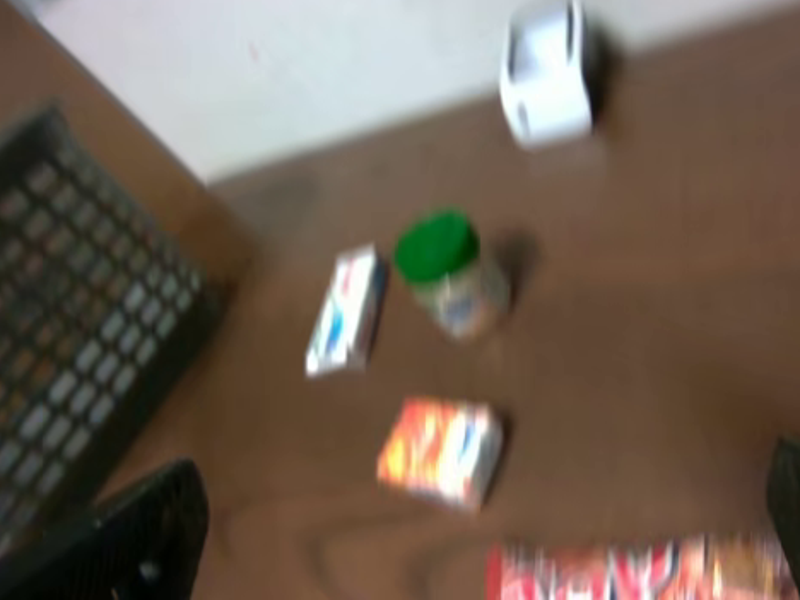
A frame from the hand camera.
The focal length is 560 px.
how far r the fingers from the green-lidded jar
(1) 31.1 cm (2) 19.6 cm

1

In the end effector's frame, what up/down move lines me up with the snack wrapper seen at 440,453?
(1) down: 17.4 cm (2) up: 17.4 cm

1

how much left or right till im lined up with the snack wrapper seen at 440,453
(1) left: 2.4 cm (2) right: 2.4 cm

1

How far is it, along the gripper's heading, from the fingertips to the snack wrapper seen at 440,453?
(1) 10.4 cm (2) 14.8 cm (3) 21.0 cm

3

